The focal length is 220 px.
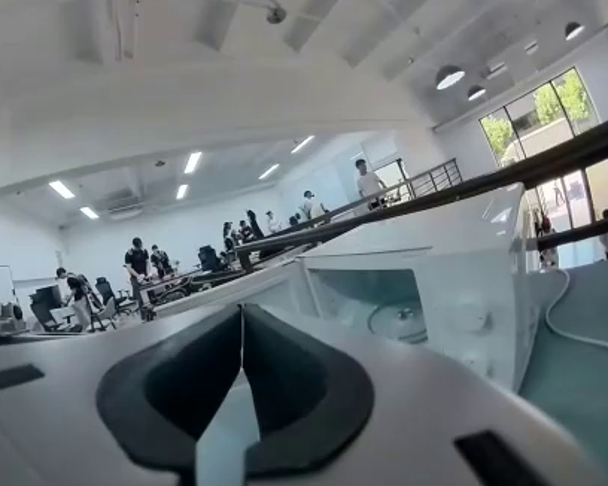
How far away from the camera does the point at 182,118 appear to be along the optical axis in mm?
1895

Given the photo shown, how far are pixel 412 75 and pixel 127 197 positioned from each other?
292.49 inches

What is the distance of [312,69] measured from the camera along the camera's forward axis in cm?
315.0

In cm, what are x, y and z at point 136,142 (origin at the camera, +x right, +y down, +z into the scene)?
(-158.4, -93.1, 160.5)

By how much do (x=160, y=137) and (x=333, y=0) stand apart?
3011 millimetres

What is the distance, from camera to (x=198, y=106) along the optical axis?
2010 mm

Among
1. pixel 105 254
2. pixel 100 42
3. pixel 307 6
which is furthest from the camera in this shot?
pixel 105 254

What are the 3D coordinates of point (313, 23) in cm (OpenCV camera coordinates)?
(35.8, -315.7, 241.0)

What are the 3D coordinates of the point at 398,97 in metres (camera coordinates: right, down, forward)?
(2.413, -3.243, 4.638)

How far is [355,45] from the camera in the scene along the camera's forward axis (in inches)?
131.85

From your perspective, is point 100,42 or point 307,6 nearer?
point 100,42

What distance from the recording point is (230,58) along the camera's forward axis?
227.7 centimetres

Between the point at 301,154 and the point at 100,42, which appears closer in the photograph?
the point at 100,42

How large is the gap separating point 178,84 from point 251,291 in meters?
2.658

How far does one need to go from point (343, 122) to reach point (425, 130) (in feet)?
10.945

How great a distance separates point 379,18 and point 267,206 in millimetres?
4438

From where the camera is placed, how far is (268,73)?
2.633 metres

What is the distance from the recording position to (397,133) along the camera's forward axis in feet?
15.358

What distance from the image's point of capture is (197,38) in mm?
1895

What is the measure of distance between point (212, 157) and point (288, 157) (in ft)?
5.956

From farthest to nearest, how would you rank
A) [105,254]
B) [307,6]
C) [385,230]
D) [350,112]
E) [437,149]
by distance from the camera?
1. [437,149]
2. [105,254]
3. [350,112]
4. [307,6]
5. [385,230]

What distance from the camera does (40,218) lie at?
3016 millimetres

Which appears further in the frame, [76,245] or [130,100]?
[76,245]
